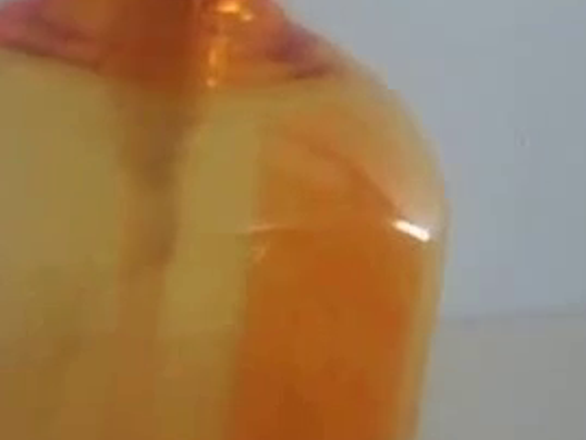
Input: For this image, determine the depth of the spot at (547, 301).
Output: 552 millimeters
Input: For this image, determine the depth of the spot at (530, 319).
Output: 558 millimeters
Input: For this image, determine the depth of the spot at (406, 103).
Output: 478 millimeters
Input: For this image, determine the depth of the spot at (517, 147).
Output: 503 millimeters
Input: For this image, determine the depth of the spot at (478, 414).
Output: 473 millimeters
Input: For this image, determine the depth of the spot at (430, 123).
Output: 486 millimeters
